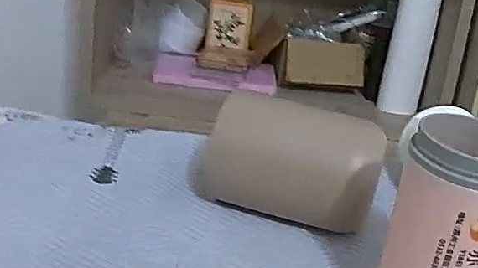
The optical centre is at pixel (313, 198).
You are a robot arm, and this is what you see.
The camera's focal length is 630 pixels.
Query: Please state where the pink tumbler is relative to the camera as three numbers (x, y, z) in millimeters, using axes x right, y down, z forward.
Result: (67, 11, 270)
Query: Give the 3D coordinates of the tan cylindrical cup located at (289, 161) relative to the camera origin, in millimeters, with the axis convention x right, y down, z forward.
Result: (-15, 5, 388)
